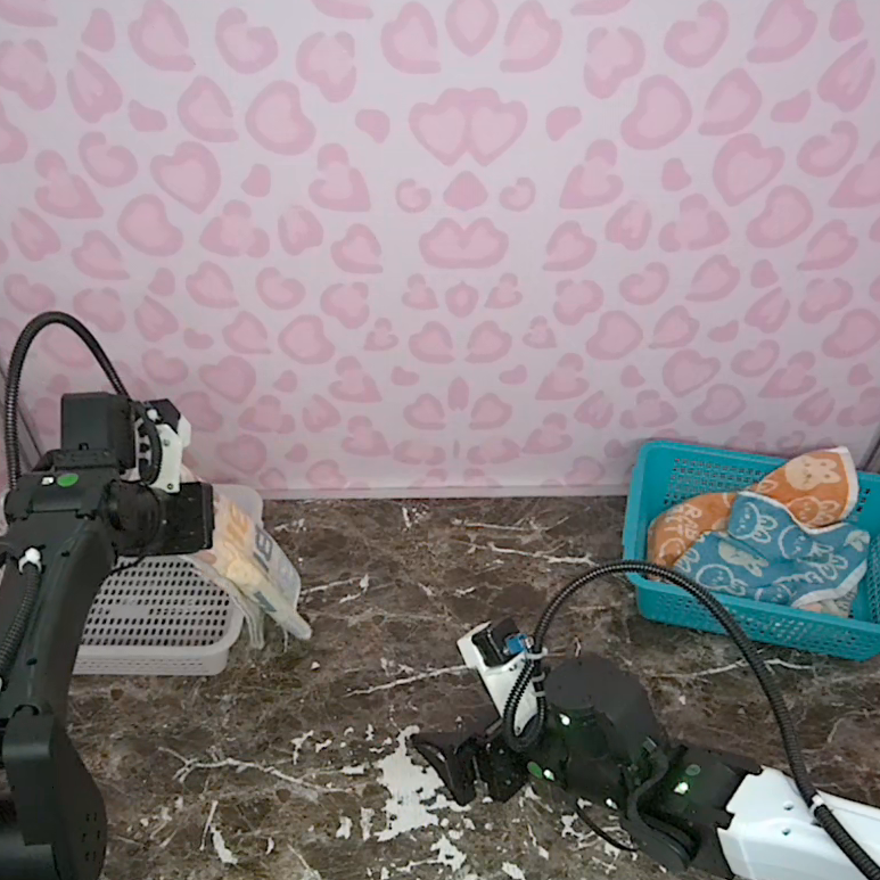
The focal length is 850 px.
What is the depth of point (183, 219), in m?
0.955
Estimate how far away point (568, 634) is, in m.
1.072
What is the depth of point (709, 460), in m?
1.148
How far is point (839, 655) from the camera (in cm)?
103.7
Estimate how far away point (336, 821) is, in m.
0.920
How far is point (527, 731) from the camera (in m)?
0.699
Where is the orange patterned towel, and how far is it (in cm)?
(813, 488), 109.1 cm
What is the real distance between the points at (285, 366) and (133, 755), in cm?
51.8
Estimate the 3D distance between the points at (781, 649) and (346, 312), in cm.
68.0
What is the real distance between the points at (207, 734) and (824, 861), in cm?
67.8
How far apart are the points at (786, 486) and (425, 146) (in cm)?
61.9
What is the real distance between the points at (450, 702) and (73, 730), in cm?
44.3
